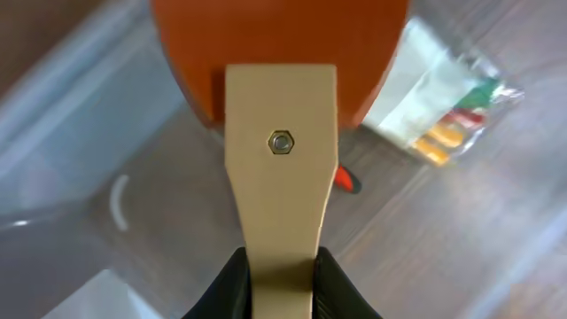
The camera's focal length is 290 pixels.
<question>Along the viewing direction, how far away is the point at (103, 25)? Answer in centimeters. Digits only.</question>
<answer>19.8</answer>
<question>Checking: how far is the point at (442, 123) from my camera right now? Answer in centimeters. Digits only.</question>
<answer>18.1</answer>
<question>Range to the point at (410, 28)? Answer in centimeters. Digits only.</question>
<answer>16.4</answer>
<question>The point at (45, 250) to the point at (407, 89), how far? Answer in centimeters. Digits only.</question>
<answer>26.2</answer>
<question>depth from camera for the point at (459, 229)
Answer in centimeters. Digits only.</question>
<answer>22.4</answer>
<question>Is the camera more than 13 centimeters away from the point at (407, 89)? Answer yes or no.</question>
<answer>Yes</answer>
